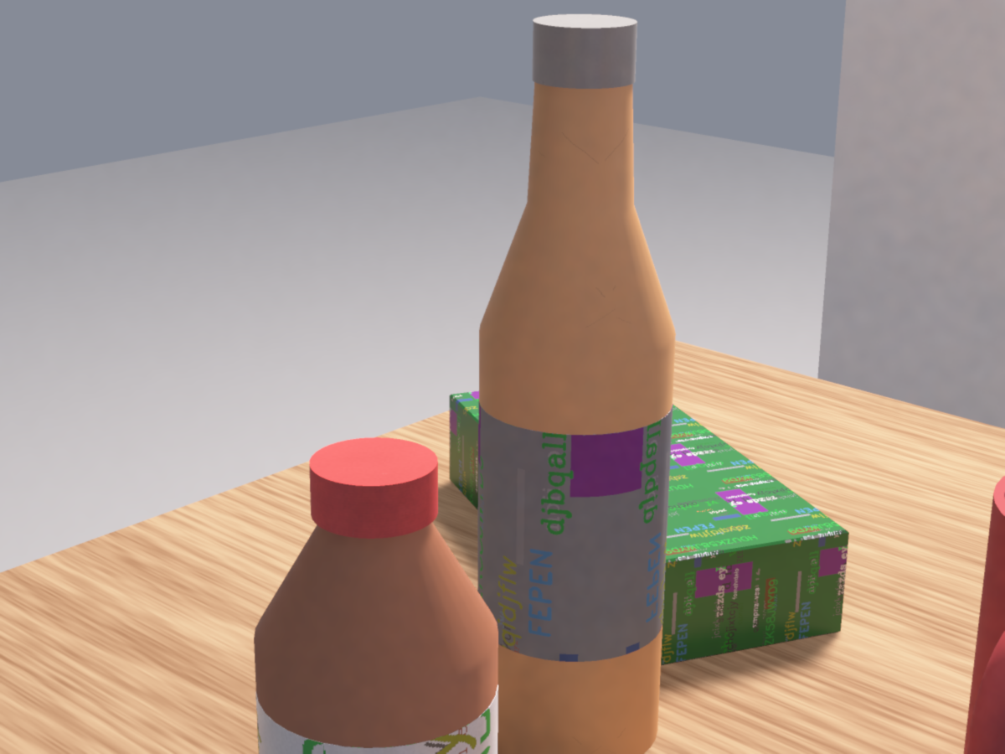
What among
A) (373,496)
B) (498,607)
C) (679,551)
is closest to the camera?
(373,496)

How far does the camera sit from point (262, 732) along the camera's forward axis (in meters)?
0.40

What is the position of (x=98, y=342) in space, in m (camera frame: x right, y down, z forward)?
(-0.898, -0.077, 3.750)

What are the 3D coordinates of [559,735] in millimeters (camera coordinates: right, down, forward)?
(18, 112, 529)

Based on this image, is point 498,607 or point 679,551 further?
point 679,551

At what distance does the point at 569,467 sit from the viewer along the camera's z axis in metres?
0.50

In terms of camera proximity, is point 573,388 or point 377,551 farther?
point 573,388

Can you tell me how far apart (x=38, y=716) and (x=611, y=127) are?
0.27 metres

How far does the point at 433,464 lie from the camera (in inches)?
15.46

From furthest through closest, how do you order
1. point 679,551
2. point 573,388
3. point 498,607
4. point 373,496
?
point 679,551 → point 498,607 → point 573,388 → point 373,496

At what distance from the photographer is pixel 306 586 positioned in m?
0.39

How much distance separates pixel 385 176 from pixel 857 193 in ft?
14.30

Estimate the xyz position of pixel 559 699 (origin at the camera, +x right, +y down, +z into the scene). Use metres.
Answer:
(0.018, 0.100, 0.525)

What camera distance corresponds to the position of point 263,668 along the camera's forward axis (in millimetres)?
396

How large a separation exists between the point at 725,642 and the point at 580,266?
0.601ft

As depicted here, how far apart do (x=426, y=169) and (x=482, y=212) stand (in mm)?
603

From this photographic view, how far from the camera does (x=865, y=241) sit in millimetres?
1083

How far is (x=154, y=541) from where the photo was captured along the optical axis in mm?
694

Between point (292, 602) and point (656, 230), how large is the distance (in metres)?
4.40

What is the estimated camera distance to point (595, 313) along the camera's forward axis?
48.8 cm

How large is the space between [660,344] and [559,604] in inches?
3.36

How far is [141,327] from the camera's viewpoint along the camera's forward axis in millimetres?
3851

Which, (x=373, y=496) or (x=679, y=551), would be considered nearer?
(x=373, y=496)
